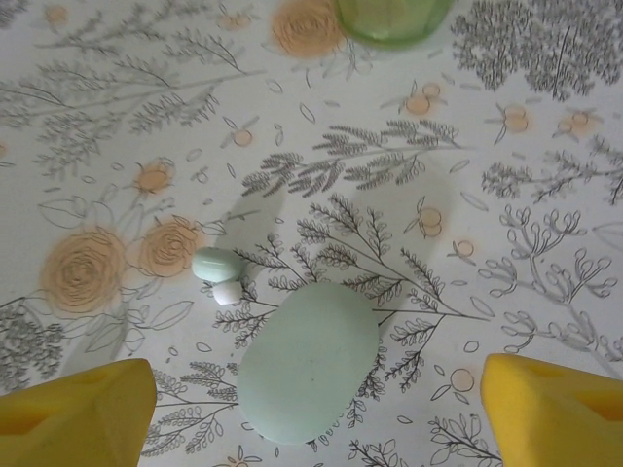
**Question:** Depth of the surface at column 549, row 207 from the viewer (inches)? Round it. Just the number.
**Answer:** 7

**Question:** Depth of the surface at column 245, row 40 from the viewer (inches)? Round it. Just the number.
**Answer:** 8

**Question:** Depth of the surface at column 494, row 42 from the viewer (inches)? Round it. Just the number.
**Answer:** 8

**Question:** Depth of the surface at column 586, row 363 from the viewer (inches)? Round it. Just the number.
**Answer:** 6

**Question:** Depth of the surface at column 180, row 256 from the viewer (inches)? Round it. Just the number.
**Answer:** 7

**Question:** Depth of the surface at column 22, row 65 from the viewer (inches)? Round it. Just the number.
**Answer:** 9

